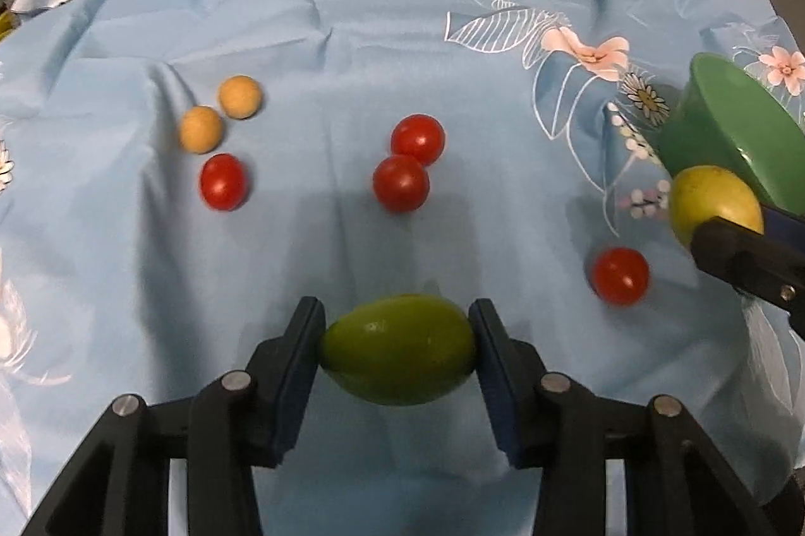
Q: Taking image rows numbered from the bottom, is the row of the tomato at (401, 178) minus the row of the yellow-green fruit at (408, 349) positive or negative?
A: positive
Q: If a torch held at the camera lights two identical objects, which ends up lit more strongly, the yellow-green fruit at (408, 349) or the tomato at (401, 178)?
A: the yellow-green fruit
